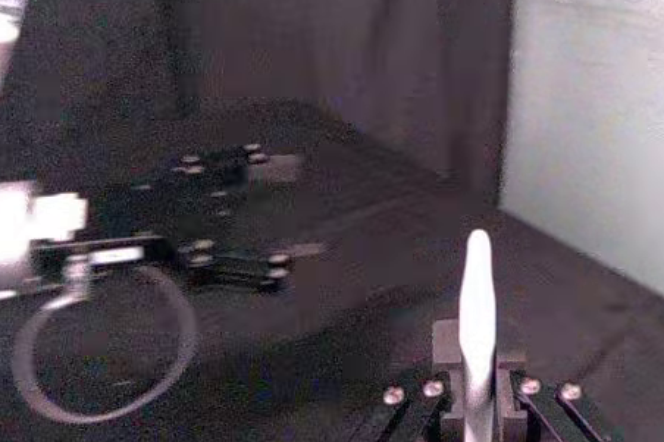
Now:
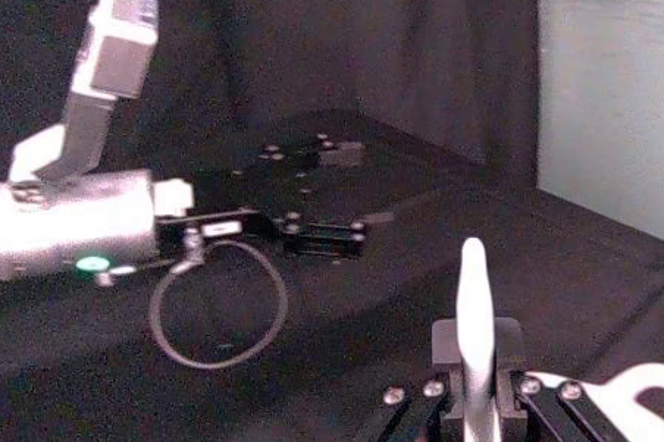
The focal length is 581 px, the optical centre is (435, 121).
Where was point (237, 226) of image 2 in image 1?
[136, 253]
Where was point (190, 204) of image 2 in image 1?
[80, 225]
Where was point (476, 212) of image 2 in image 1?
[428, 231]
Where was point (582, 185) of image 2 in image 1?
[548, 197]
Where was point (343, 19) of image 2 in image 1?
[304, 9]
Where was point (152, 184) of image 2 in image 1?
[32, 200]
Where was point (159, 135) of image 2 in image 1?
[94, 124]
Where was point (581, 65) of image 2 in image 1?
[554, 72]
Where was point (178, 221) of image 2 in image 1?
[61, 246]
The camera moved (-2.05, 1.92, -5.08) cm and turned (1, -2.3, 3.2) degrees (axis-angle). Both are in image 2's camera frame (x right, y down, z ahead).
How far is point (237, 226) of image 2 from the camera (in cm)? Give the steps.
Same point in image 1: (136, 253)
Lens distortion: small
Without the rotation = (136, 253) rotated by (-1, 2.3, -3.2) degrees = (172, 277)
Disparity in x = 172 - 237 = -65 px
Pixels from centre = 172 - 435 = -263 px
Depth = (focal length · move right - pixels from centre · move ahead) / disparity = (581 · (-2.05) - (-263) · (-5.08)) / (-65) = (-1191.05 - 1336.04) / (-65) = -2527.09 / (-65) = 38.9 cm
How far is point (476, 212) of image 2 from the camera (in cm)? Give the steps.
Same point in image 1: (428, 231)
Lens distortion: small
Without the rotation = (428, 231) rotated by (-1, 2.3, -3.2) degrees = (458, 241)
Disparity in y = 241 - 212 = 29 px
Pixels from centre = 241 - 121 = 120 px
Depth = (focal length · move down - pixels from centre · move ahead) / disparity = (581 · 1.92 - 120 · (-5.08)) / 29 = (1115.52 - (-609.6)) / 29 = 1725.12 / 29 = 59.5 cm
